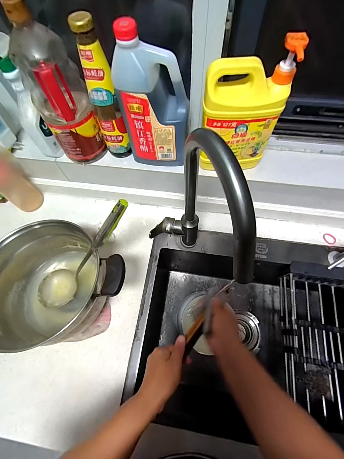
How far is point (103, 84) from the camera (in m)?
0.414
